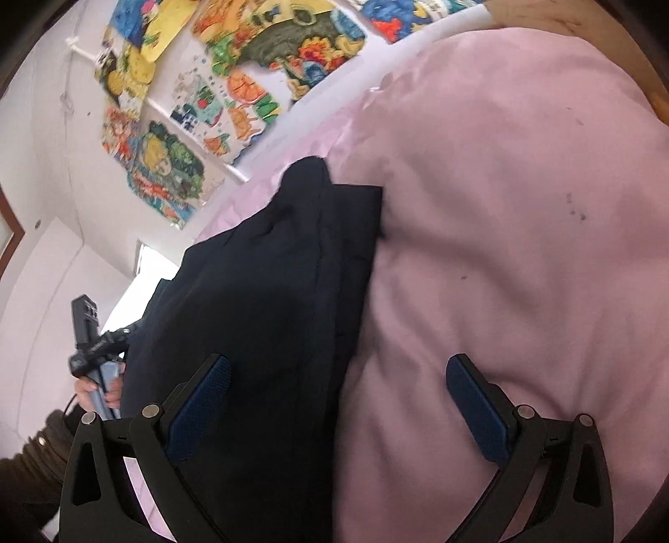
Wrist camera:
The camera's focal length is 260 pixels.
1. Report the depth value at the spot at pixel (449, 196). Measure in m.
About 0.105 meters.
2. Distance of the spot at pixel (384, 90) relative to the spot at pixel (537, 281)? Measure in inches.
About 12.4 inches.
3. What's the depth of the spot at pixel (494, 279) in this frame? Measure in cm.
About 7.5 centimeters.
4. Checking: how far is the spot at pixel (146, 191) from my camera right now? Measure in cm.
About 83.3 centimeters.
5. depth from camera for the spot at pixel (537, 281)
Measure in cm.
About 6.0 centimeters.
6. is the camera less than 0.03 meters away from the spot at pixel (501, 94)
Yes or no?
No.
